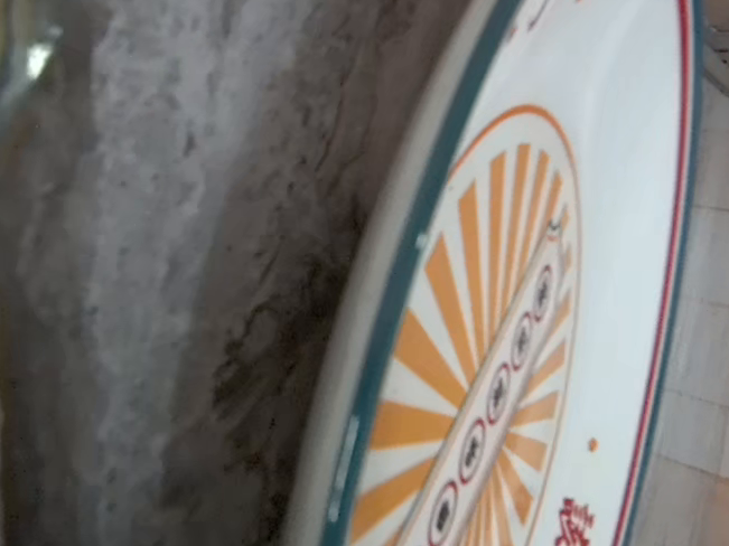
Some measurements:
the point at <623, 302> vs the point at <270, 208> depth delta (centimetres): 11.8
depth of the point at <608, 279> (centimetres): 21.5
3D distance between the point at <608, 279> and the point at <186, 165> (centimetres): 15.2
